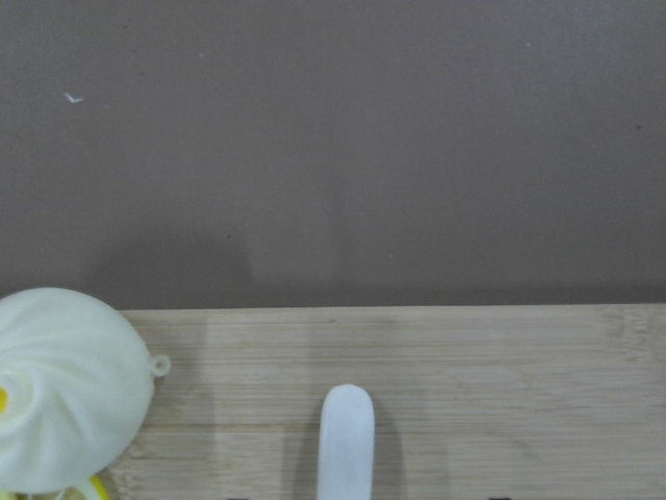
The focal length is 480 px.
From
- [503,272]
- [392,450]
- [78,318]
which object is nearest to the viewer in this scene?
[78,318]

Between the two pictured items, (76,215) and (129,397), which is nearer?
(129,397)

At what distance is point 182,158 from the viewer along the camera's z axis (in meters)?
0.187

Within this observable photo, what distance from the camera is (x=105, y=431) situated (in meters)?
0.136

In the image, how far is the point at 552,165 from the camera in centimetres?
18.7

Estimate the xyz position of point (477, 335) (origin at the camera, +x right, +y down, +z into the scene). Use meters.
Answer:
(0.050, 0.029, 0.167)

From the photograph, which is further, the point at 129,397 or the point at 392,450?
the point at 392,450

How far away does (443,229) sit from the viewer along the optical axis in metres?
0.185

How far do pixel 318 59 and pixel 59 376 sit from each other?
0.464 feet

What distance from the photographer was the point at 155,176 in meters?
0.186

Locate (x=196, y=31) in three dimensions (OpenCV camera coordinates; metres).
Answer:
(-0.054, -0.087, 0.190)

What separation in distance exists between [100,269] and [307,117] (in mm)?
98

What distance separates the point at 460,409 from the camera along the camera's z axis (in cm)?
16.5

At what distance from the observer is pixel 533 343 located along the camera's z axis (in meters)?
0.167

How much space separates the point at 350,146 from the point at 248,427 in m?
0.109

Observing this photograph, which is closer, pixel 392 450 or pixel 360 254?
pixel 392 450

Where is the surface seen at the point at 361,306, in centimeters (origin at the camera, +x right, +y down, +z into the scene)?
(1.0, 1.9, 17.0)

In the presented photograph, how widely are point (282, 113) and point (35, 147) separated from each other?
0.096 meters

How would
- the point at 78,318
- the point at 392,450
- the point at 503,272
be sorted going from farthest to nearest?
the point at 503,272 → the point at 392,450 → the point at 78,318

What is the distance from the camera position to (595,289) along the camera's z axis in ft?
0.602

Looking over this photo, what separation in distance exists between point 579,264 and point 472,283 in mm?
41

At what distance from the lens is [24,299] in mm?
140
